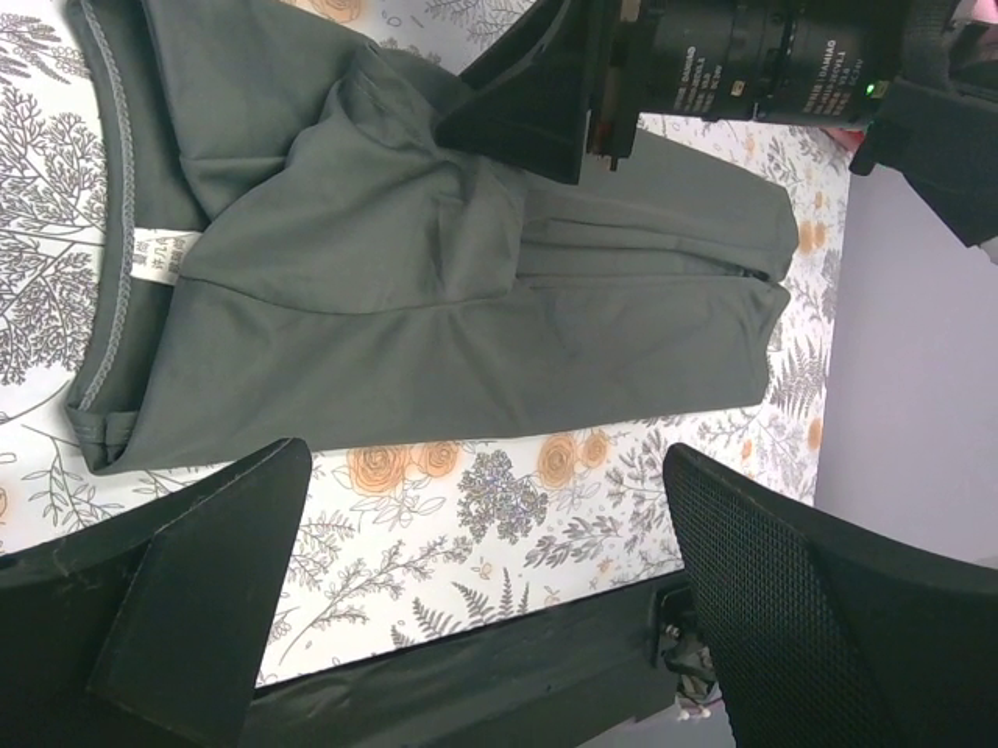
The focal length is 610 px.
Along the approach vector, what's the offset from the TCP to the grey cloth at [385, 287]? Round it.
=> Estimated 6 inches.
Identify whether the grey cloth at [385, 287] is left or right of the gripper in the image.
=> Left, as far as I can tell.
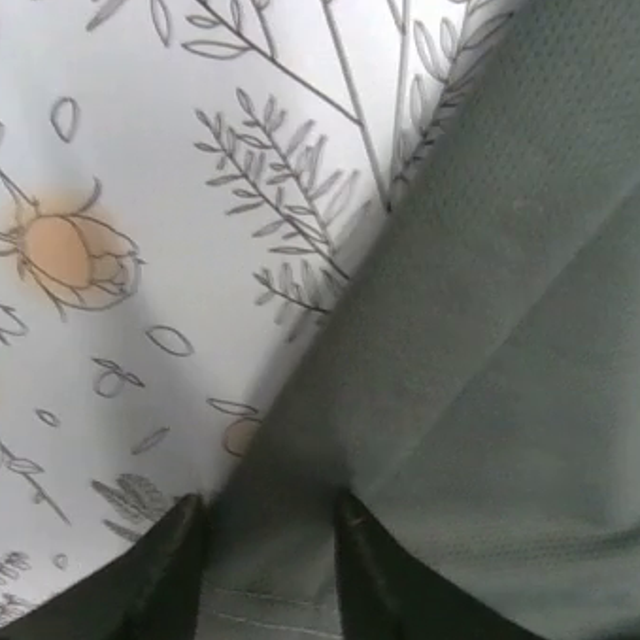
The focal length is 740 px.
Identify whether the grey cloth at [589, 378] is left or right of the gripper in the image.
=> Right, as far as I can tell.
